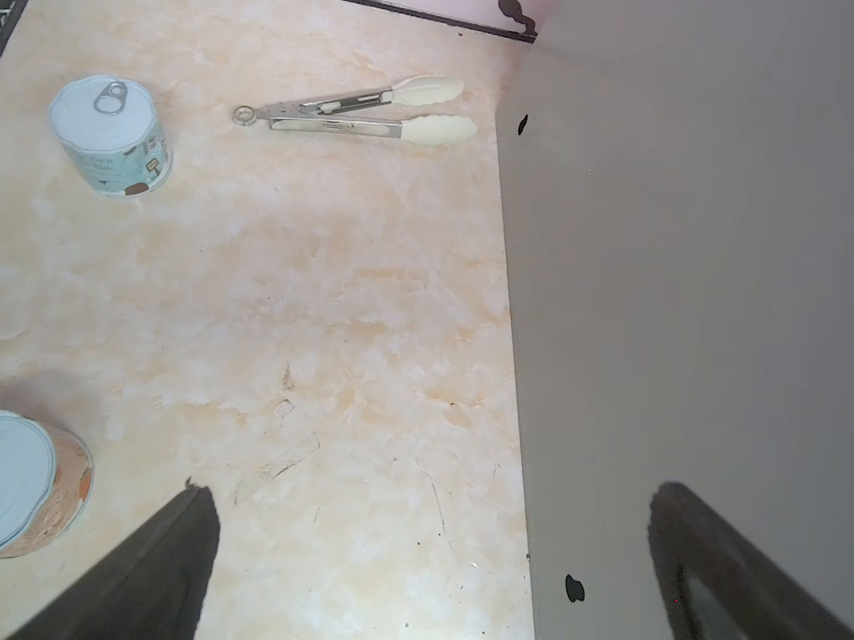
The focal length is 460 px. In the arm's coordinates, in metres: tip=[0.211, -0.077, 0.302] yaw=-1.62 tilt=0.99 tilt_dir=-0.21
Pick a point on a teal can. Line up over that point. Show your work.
Teal can: at (103, 111)
Going straight down, the gripper lands at: (333, 524)
Error right in the picture ≈ -0.213 m
Error up in the picture ≈ 0.274 m
Picture right, in the arm's axes = (cos(yaw), sin(yaw)) = (cos(-1.62), sin(-1.62)) = (-0.049, -0.999)
Picture up, in the arm's axes = (-sin(yaw), cos(yaw)) = (0.999, -0.049)
Move = error right × picture right + error up × picture up = -0.213 × (-0.049, -0.999) + 0.274 × (0.999, -0.049) = (0.284, 0.199) m
Goal = tip + move = (0.211, -0.077) + (0.284, 0.199) = (0.495, 0.122) m
Distance to move = √(0.284² + 0.199²) = 0.347 m
Lined up to begin with (within 0.02 m)? 0.347 ≥ 0.02, so no
